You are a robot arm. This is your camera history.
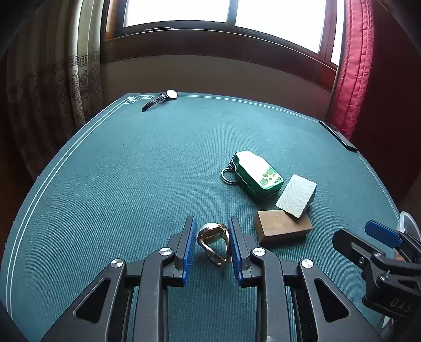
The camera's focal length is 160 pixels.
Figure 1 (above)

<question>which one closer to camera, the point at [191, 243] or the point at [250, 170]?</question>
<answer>point at [191, 243]</answer>
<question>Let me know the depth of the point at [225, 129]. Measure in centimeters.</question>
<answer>28.3</answer>
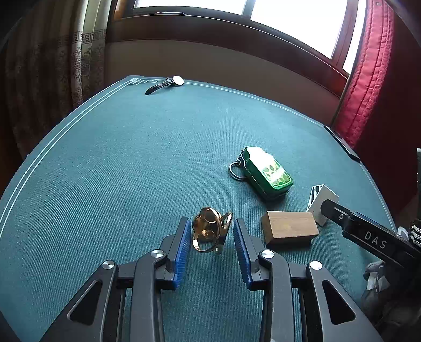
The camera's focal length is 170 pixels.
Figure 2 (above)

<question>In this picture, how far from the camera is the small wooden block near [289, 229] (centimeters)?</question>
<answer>12.9</answer>
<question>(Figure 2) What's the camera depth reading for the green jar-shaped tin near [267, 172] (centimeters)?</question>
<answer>16.6</answer>
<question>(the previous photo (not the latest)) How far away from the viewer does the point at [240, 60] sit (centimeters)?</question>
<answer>49.5</answer>
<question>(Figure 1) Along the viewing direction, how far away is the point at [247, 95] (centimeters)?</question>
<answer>58.5</answer>
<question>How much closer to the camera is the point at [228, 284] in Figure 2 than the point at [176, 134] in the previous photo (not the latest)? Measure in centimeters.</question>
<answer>15.3</answer>
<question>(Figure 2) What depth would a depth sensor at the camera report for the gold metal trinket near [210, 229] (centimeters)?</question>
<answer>10.6</answer>
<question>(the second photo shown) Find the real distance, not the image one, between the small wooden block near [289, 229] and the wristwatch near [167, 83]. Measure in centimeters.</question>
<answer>36.6</answer>
